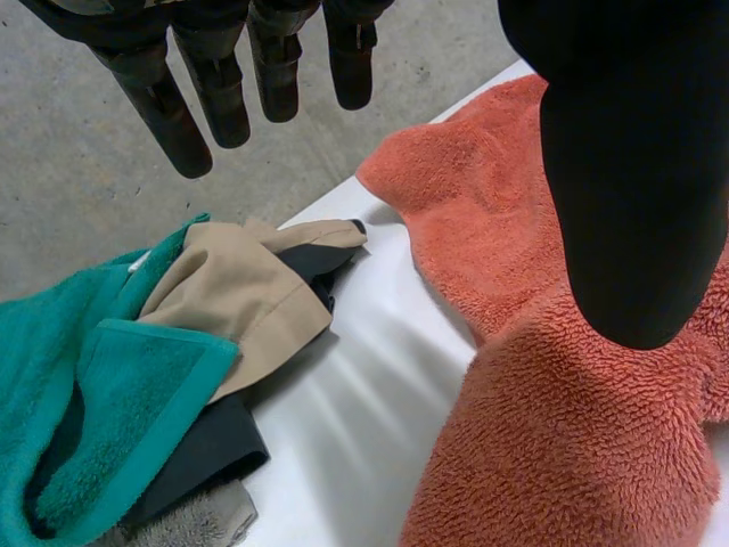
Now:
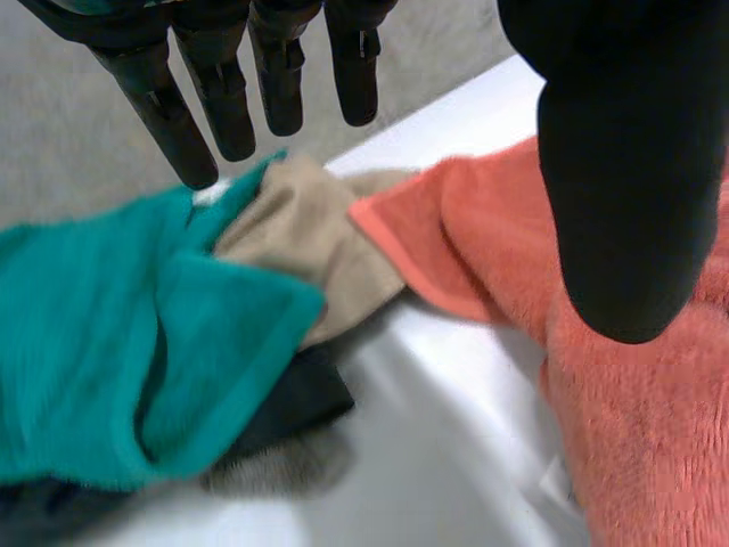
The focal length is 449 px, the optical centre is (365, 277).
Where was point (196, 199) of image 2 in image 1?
[131, 266]
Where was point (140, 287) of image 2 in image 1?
[60, 357]
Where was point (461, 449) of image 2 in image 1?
[362, 491]
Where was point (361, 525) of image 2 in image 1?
out of view
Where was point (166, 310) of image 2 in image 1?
[83, 377]
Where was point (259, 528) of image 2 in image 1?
out of view
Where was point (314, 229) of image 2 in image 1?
[230, 284]
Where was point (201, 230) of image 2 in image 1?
[127, 295]
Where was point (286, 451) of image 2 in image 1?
[193, 509]
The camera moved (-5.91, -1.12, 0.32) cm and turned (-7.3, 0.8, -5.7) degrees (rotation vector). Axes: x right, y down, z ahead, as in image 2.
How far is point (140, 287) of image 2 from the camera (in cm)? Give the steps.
Same point in image 1: (60, 357)
Lens distortion: small
With the camera's turn undone = (60, 357) rotated by (7.3, -0.8, 5.7) degrees = (50, 269)
Parallax in x = 50 − 140 = -90 px
Pixels from centre = 50 − 365 = -315 px
Depth = (focal length × move right − pixels from centre × move ahead) / parallax = (449 × (-5.91) − (-315) × 0.32) / (-90) = (-2653.59 − (-100.8)) / (-90) = -2552.79 / (-90) = 28.4 cm
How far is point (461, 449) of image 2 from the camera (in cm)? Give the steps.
Same point in image 1: (362, 491)
Lens distortion: small
With the camera's turn undone = (362, 491) rotated by (7.3, -0.8, 5.7) degrees = (339, 423)
Parallax in x = 339 − 461 = -122 px
Pixels from centre = 339 − 365 = -26 px
Depth = (focal length × move right − pixels from centre × move ahead) / parallax = (449 × (-5.91) − (-26) × 0.32) / (-122) = (-2653.59 − (-8.32)) / (-122) = -2645.27 / (-122) = 21.7 cm
